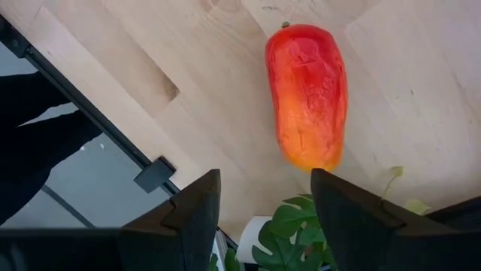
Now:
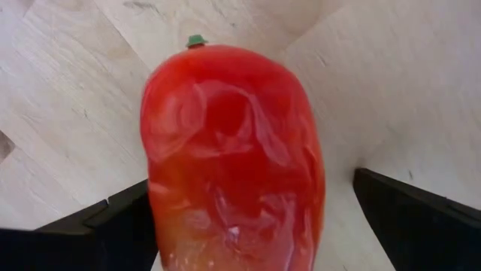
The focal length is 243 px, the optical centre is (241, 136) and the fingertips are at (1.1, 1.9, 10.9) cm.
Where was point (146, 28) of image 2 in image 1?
[272, 20]
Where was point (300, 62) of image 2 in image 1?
[352, 33]
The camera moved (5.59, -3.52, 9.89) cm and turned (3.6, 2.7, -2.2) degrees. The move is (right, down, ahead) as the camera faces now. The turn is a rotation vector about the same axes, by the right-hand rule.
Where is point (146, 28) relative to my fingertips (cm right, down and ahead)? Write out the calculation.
Match in image 1: (272, 20)
Lens distortion: small
With the camera's turn undone = (272, 20) rotated by (-3.6, -2.7, 2.2) degrees = (264, 40)
Parallax in x = 264 - 146 = 118 px
Pixels from centre = 264 - 241 = 23 px
Depth = (focal length × move right - pixels from centre × move ahead) / parallax = (243 × 5.59 - 23 × 9.89) / 118 = (1358.37 - 227.47) / 118 = 1130.9 / 118 = 9.6 cm
Right of the camera = (x - centre x) × depth / focal length = (146 - 241) × 9.6 / 243 = -3.8 cm
Down from the camera = (y - centre y) × depth / focal length = (28 - 136) × 9.6 / 243 = -4.3 cm
Offset = (right, down, depth) - fingertips = (-3.8, -4.3, 9.6) - (1.1, 1.9, 10.9) = (-4.9, -6.2, -1.3) cm
Between the fingers? no
